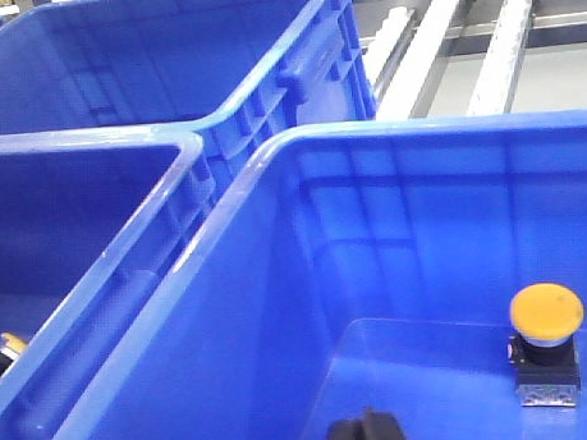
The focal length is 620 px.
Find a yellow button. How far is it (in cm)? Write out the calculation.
Position in the image: (544, 312)
Opposite edges: (510, 312), (583, 312)
Size in the image = 583 - 510 = 73 px
True size: about 3.7 cm
Distance = focal length * true size / size in the image = 620 * 3.7 / 73 = 31.4 cm
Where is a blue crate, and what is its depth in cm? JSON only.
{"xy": [232, 70], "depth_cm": 66.8}
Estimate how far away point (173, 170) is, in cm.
36.7
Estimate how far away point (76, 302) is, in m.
0.305
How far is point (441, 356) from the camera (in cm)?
42.0
